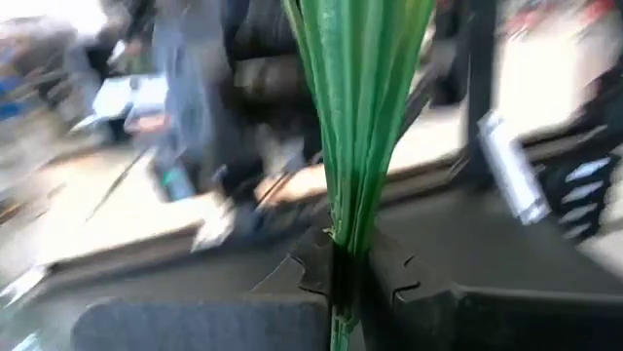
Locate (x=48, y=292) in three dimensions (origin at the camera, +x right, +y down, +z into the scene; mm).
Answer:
(-394, 169, 464)

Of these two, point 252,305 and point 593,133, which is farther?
point 593,133

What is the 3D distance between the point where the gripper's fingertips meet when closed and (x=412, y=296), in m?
0.05

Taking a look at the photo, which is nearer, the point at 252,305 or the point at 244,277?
the point at 252,305

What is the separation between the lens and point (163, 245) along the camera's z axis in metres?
0.49

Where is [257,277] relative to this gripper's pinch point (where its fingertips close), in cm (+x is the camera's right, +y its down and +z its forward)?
(-8.3, 10.9, 30.0)

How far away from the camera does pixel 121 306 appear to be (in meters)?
0.03

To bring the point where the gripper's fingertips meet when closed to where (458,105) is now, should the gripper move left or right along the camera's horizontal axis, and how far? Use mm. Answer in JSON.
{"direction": "right", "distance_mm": 193}

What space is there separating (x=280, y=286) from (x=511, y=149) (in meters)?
0.47

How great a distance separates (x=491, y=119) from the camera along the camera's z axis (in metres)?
0.44

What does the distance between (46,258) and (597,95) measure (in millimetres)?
935

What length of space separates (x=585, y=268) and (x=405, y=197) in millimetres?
227

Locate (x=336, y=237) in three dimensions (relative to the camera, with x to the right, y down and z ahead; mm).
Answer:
(6, 16, 84)

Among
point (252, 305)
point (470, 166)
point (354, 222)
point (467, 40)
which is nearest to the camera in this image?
point (252, 305)

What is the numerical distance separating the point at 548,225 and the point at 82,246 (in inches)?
27.92

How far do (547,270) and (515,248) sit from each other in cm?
4.1

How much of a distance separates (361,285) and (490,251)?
1.175 ft

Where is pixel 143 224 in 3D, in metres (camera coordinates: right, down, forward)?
(-0.300, 0.082, 0.554)

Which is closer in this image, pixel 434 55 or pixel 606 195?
pixel 434 55

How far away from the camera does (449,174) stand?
0.50 meters

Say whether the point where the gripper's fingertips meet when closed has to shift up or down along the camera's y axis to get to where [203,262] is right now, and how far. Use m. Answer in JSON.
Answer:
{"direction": "down", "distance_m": 0.103}

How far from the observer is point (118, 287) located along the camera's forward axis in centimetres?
44.9

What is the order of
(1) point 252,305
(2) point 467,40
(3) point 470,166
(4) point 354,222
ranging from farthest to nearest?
(3) point 470,166 → (2) point 467,40 → (4) point 354,222 → (1) point 252,305

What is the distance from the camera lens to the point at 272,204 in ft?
1.68

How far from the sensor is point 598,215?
0.54m

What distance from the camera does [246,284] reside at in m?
0.40

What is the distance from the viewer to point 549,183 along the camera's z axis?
50.2 centimetres
